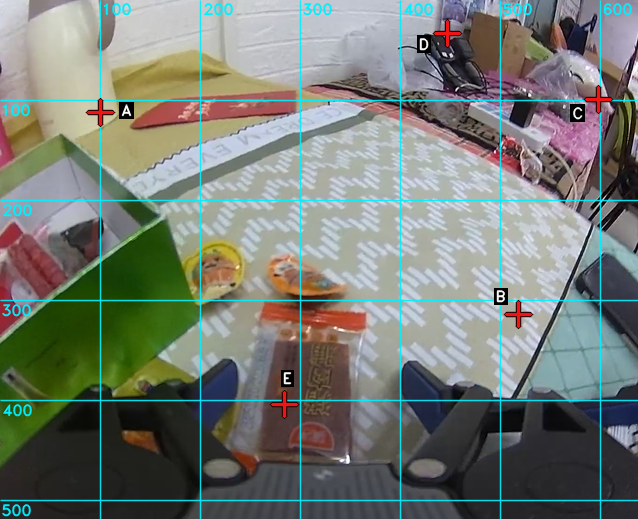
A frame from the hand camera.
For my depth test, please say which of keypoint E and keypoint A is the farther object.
keypoint A

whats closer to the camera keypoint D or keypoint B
keypoint B

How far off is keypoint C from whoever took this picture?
1134 millimeters

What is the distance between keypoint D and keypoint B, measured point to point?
1298 millimeters

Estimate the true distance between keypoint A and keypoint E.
490 millimeters

